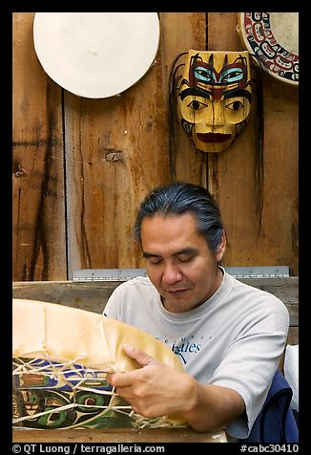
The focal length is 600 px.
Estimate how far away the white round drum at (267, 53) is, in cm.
208.6
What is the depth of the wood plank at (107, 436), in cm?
100.2
